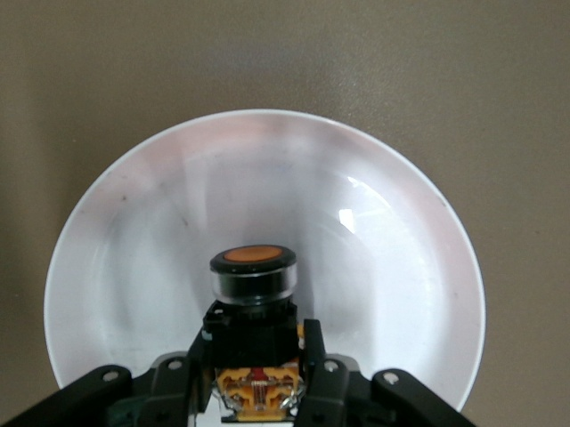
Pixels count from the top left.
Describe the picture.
A black and silver push-button-like part with an orange top is seen between black gripper parts, in front of a round white dish on a brownish-grey surface.
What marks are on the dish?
A few small dark specks
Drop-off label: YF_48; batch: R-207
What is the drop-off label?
The drop-off label is YF_48.
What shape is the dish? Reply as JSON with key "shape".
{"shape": "round"}
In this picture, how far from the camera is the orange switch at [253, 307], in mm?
Approximately 130 millimetres
